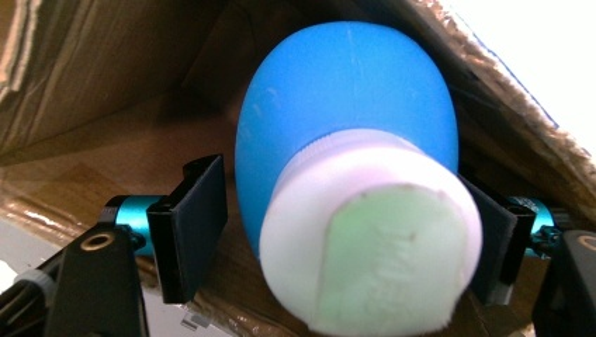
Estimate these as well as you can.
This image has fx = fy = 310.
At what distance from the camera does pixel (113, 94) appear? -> 0.115 meters
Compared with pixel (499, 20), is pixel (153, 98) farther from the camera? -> no
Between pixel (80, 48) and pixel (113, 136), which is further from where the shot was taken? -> pixel (113, 136)
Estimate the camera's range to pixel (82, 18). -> 0.072 meters
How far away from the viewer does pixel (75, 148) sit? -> 0.097 meters
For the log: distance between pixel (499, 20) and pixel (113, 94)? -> 0.240 meters
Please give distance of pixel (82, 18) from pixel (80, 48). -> 0.009 meters
